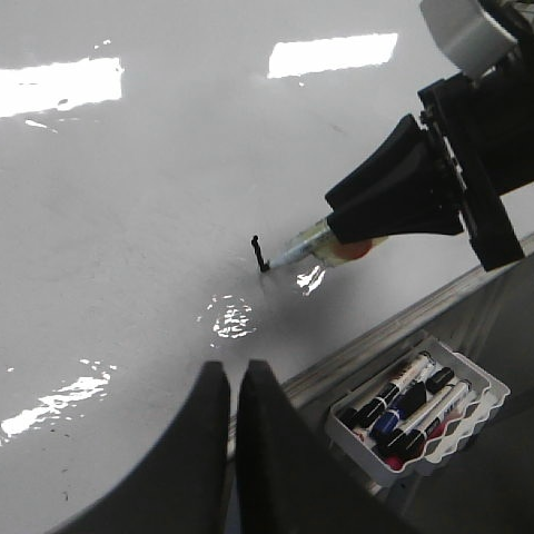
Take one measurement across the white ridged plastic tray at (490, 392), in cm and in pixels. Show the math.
Physical size: about 11.8 cm
Opposite edges: (379, 373), (456, 450)
Apparent size = sqrt((456 - 379)^2 + (450 - 373)^2) = 109 px
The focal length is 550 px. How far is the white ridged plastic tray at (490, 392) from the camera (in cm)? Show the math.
Distance = focal length * physical size / apparent size = 550 * 11.8 / 109 = 59.5 cm
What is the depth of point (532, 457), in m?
1.432
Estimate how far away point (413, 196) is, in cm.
30.9
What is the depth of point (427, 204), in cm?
30.9
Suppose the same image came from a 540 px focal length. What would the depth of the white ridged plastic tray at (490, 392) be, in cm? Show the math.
Distance = focal length * physical size / apparent size = 540 * 11.8 / 109 = 58.5 cm
